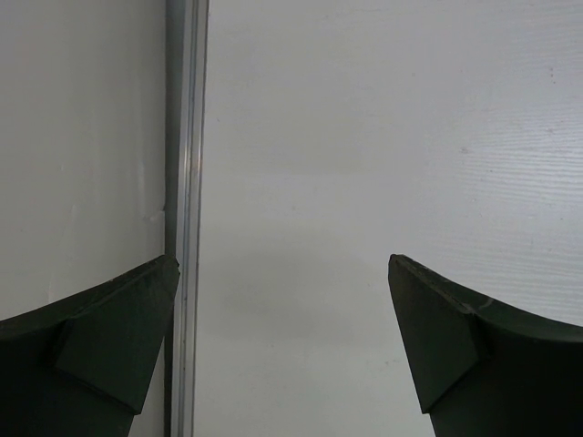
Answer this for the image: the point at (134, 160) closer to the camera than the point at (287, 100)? no
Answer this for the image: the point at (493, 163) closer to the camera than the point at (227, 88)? yes
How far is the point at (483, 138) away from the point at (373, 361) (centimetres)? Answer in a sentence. As the crow flies, the point at (483, 138) to the point at (373, 361) is 21.3cm.
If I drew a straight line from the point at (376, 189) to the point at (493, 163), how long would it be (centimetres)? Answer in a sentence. A string stretched from the point at (376, 189) to the point at (493, 163) would measure 9.4cm.
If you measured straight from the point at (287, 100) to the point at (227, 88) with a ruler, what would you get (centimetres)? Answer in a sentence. The estimated distance from the point at (227, 88) to the point at (287, 100) is 6.8cm.
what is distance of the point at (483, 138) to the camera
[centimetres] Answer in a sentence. Measured from the camera, the point at (483, 138) is 28.5cm away.
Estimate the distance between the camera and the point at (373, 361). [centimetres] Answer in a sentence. The z-distance from the camera to the point at (373, 361) is 32.1cm.
